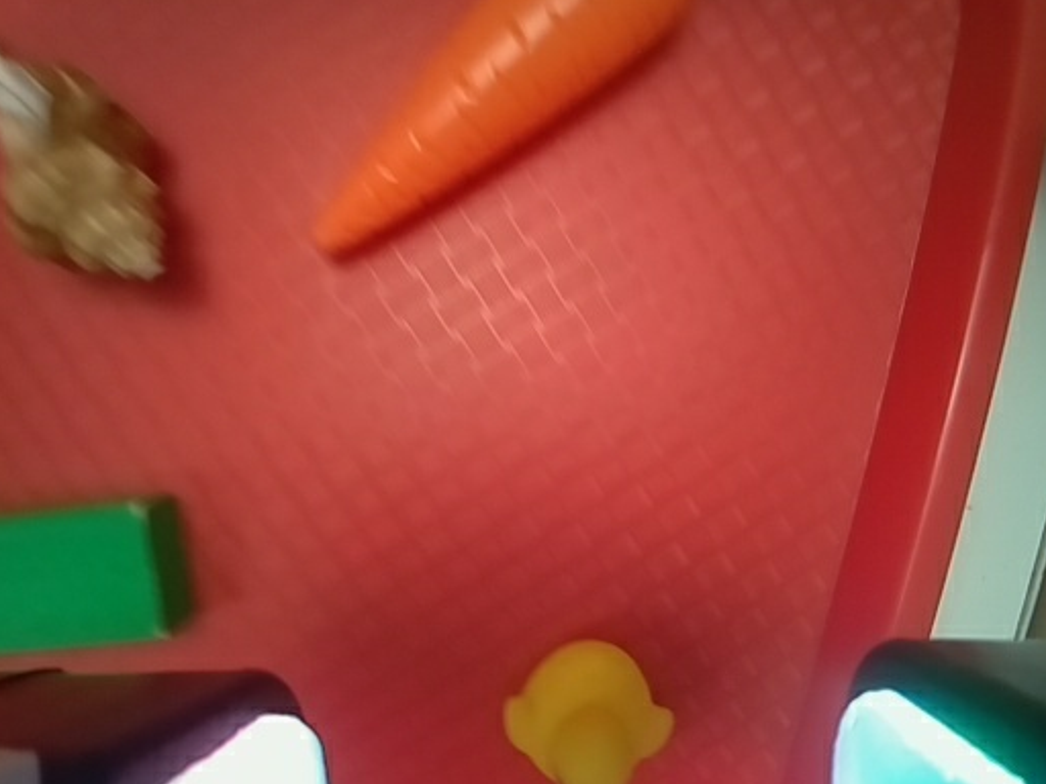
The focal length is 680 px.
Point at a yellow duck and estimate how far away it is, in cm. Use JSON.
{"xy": [589, 721], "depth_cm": 14.0}
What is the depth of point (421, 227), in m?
0.143
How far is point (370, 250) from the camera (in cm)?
14.3
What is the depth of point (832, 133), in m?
0.151
